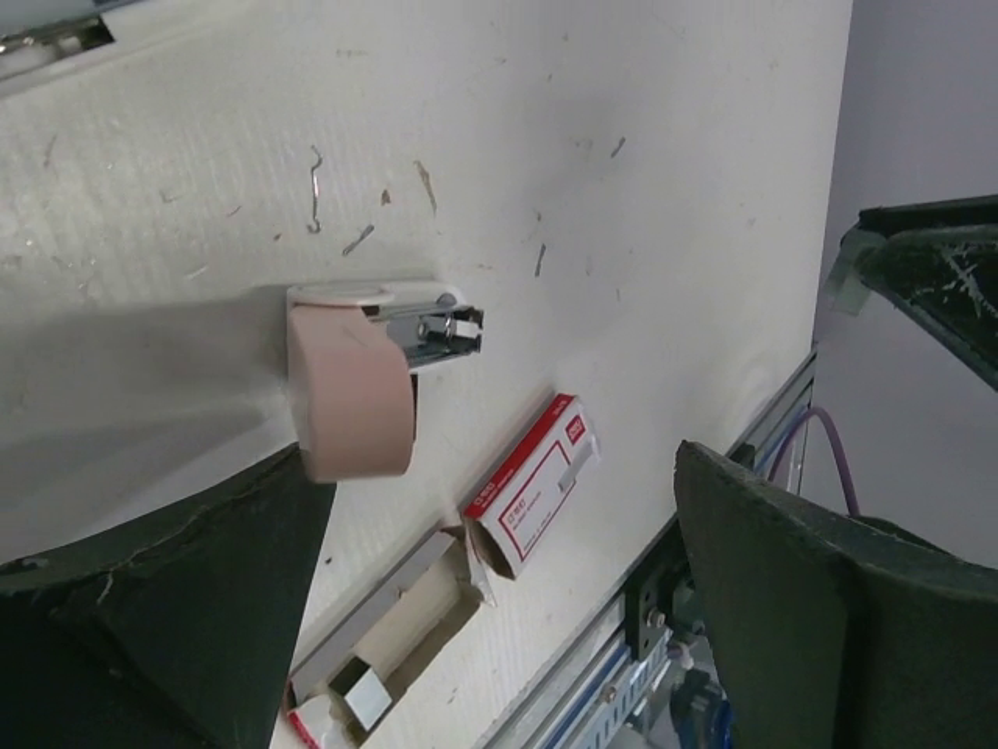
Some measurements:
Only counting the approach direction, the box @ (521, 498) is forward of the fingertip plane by 3 centimeters.
